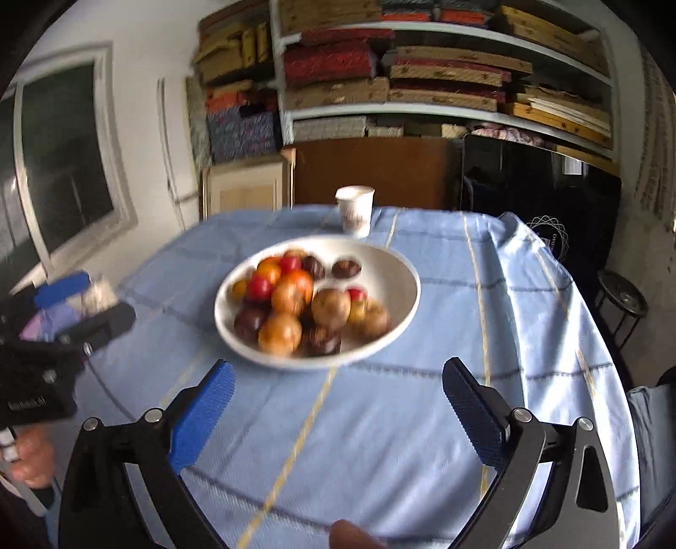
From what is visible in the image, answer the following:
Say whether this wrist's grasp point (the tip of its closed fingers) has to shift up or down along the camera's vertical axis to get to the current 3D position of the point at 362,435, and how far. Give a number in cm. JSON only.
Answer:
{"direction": "down", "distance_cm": 8.9}

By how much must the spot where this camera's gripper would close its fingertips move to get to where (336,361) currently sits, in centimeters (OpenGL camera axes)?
(-0.4, -2.8, -9.2)

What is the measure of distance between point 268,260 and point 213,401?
0.897ft

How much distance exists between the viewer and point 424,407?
0.212 metres

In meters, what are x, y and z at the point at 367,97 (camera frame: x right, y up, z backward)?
(0.132, 0.921, -1.007)

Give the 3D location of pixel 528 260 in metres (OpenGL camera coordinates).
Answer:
(0.341, 0.050, -0.379)

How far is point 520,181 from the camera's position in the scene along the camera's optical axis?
909mm

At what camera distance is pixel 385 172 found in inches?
46.79

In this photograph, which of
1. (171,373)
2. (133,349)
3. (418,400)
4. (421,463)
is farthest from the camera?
(133,349)

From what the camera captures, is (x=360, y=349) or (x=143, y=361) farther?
(x=143, y=361)

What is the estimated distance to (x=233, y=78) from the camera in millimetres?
1166

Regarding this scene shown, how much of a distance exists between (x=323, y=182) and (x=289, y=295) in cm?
117.6

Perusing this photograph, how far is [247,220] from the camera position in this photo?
64.2 cm

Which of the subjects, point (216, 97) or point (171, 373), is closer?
point (171, 373)

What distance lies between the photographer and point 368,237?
0.501 meters

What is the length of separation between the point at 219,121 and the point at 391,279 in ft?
5.511

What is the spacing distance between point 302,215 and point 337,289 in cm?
41.6

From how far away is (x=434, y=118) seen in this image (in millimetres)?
1061

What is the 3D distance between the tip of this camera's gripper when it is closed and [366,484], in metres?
0.121

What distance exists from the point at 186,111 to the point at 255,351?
171.6 cm

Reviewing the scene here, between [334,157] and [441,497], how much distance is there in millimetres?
1370

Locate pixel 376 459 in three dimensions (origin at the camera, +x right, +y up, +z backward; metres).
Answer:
(0.029, -0.139, -0.177)

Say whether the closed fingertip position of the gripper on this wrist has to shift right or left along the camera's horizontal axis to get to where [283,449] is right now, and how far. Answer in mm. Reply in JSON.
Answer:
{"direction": "left", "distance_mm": 49}

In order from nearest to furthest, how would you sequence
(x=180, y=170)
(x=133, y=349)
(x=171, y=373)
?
1. (x=171, y=373)
2. (x=133, y=349)
3. (x=180, y=170)

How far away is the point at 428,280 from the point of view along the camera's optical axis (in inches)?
14.60

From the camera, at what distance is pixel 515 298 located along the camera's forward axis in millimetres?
314

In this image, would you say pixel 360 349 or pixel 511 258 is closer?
pixel 360 349
